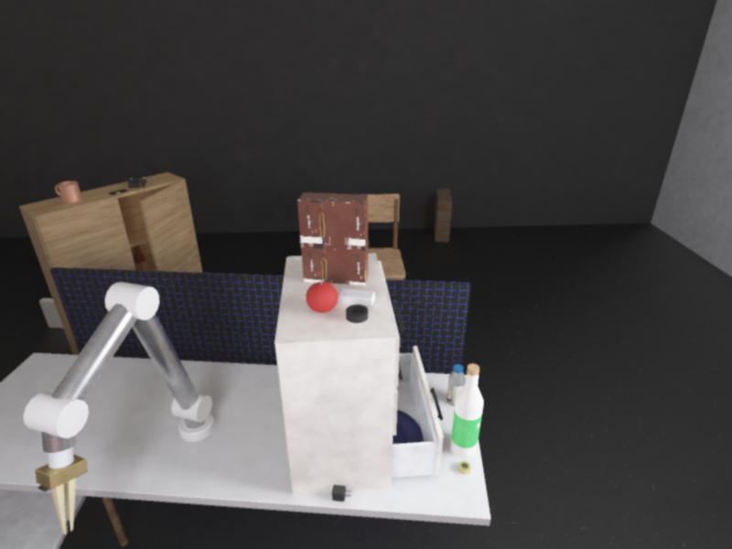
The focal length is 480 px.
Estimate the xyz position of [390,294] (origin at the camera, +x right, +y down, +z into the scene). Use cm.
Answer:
(9.2, 7.5, 183.4)

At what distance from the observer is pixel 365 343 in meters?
1.065

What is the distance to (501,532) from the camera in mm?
1985

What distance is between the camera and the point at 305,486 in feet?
4.161

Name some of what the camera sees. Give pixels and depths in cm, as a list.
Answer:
- plug [339, 493]: 124.6 cm
- box [334, 237]: 121.5 cm
- bottle [455, 383]: 152.5 cm

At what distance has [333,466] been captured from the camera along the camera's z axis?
1241mm

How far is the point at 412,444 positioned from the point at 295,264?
1.920 feet

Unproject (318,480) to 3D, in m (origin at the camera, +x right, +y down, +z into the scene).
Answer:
(-0.124, 0.542, 1.263)

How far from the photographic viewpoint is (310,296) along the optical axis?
3.673 ft

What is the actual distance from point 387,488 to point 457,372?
0.414 metres

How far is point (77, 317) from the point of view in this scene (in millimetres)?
2015

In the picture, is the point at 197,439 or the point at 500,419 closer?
the point at 197,439

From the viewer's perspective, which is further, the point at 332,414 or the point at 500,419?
the point at 500,419

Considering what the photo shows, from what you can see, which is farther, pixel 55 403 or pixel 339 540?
pixel 339 540

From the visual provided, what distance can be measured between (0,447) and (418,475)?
4.044ft

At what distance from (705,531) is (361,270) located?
6.302ft

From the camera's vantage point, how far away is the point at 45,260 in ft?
7.492

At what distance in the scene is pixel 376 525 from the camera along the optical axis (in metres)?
2.016
